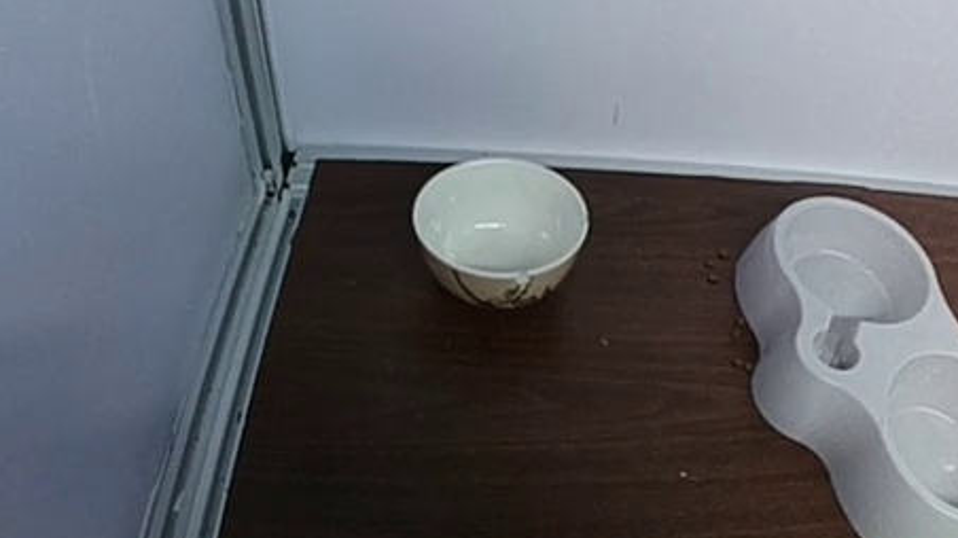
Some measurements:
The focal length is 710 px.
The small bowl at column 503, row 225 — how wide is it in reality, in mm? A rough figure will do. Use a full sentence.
To grasp the small bowl at column 503, row 225, the gripper must open about 113 mm.
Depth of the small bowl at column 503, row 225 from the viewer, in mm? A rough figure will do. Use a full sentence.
In camera coordinates, the small bowl at column 503, row 225 has a depth of 519 mm.
